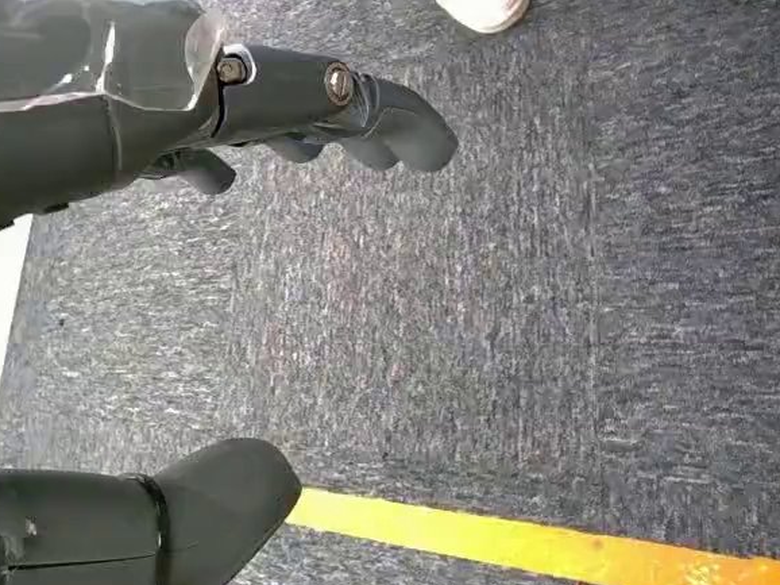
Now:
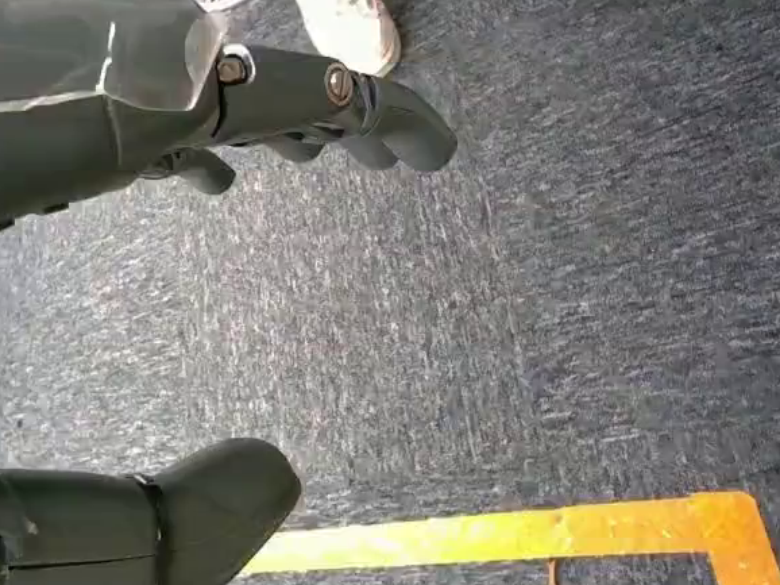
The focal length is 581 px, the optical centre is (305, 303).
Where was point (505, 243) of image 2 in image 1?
[603, 244]
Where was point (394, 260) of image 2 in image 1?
[475, 237]
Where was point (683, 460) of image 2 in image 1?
[754, 520]
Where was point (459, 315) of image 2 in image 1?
[535, 311]
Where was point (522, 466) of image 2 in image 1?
[571, 483]
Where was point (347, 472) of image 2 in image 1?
[383, 445]
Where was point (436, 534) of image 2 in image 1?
[464, 528]
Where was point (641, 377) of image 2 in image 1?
[727, 422]
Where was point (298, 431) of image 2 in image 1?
[340, 393]
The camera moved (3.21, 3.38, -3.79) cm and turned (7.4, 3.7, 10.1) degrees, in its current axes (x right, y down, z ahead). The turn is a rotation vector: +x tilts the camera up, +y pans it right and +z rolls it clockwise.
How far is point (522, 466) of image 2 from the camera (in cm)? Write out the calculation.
Same point in image 1: (571, 483)
Lens distortion: small
Without the rotation = (571, 483) rotated by (-7.4, -3.7, -10.1) degrees = (572, 514)
Parallax in x = 572 - 522 = 50 px
Pixels from centre = 572 - 305 = 267 px
Depth = (focal length * move right - pixels from centre * move ahead) / parallax = (581 * 3.21 - 267 * (-3.79)) / 50 = (1865.01 - (-1011.93)) / 50 = 2876.94 / 50 = 57.5 cm
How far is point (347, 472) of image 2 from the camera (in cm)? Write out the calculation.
Same point in image 1: (383, 445)
Lens distortion: small
Without the rotation = (383, 445) rotated by (-7.4, -3.7, -10.1) degrees = (379, 512)
Parallax in y = 512 - 472 = 40 px
Pixels from centre = 512 - 303 = 209 px
Depth = (focal length * move down - pixels from centre * move ahead) / parallax = (581 * 3.38 - 209 * (-3.79)) / 40 = (1963.78 - (-792.11)) / 40 = 2755.89 / 40 = 68.9 cm
